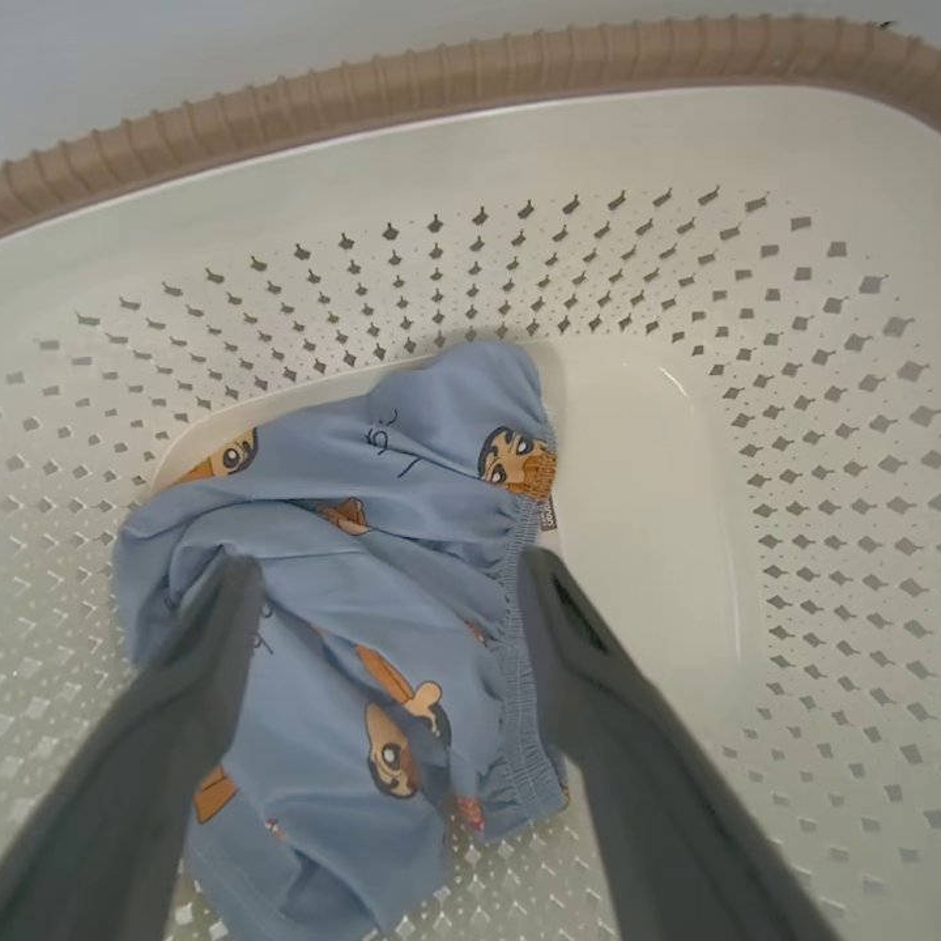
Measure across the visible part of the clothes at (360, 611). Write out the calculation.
Real size ≈ 16.8 cm
Opposite edges: (302, 411), (440, 885)
Apparent size = √((440 - 302)² + (885 - 411)²) = 494 px
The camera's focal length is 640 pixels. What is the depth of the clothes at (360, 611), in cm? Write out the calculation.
Distance = focal length · real size / apparent size = 640 · 16.8 / 494 = 21.8 cm
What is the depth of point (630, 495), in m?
0.252
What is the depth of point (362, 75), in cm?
12.3
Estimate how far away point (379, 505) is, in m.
0.215
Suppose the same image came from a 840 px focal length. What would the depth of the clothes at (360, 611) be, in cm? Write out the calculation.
Distance = focal length · real size / apparent size = 840 · 16.8 / 494 = 28.6 cm
